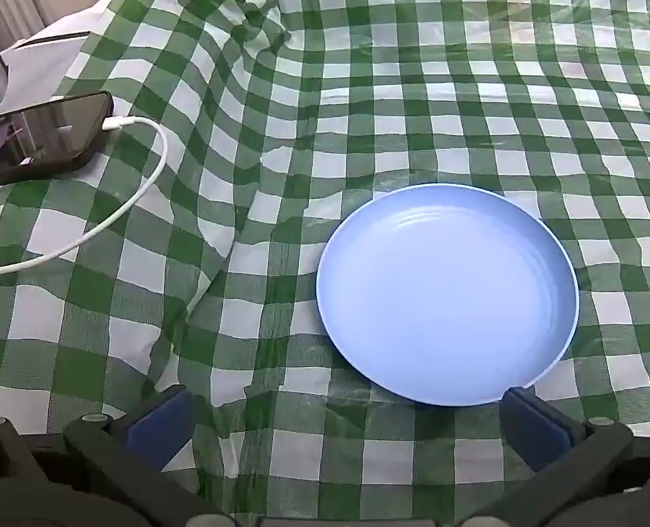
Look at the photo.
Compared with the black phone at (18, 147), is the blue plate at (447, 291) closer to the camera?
no
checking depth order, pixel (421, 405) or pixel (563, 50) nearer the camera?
pixel (421, 405)
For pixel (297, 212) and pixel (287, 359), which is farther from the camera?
pixel (297, 212)
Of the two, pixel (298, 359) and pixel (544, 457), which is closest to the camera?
pixel (544, 457)
